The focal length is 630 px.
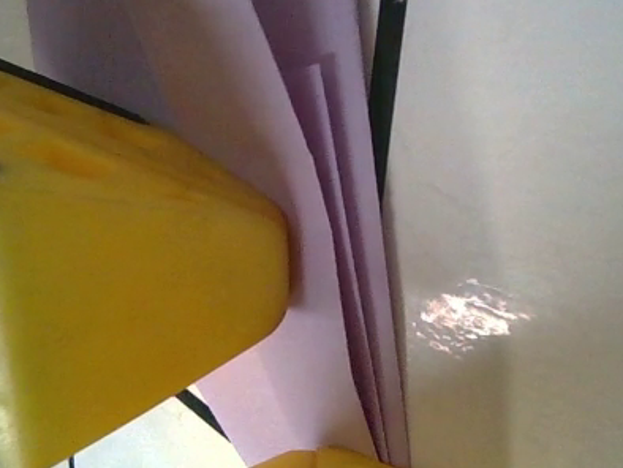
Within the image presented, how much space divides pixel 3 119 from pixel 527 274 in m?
0.07

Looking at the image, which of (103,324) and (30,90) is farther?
(30,90)

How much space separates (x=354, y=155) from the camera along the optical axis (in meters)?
0.08

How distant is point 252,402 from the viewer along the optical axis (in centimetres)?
10.4

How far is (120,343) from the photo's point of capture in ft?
0.23

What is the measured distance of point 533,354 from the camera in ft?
0.22

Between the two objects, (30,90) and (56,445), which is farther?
(30,90)

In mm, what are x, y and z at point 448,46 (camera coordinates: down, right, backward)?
(-20, 15, -68)

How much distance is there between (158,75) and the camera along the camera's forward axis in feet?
0.36

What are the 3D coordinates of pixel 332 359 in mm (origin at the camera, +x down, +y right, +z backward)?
(18, 3, -87)

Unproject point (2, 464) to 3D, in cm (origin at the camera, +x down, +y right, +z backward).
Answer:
(2.5, -3.3, -6.5)

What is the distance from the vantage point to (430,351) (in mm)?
76

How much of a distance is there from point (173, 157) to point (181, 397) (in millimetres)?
56

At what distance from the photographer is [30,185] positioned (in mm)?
61

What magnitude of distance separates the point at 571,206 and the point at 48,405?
0.06m

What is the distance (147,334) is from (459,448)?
1.57 inches

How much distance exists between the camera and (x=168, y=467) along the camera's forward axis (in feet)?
0.44

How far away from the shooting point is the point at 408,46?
0.07m

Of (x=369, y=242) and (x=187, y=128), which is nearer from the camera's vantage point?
(x=369, y=242)

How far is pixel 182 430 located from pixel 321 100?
0.08 metres
